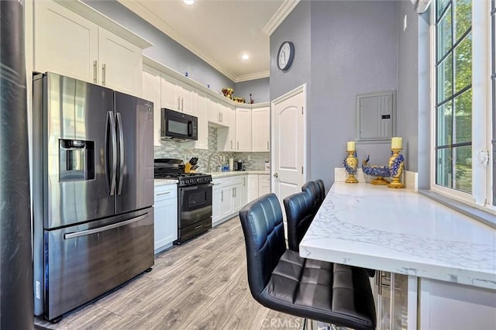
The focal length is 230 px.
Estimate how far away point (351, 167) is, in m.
2.373
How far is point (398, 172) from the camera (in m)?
1.965
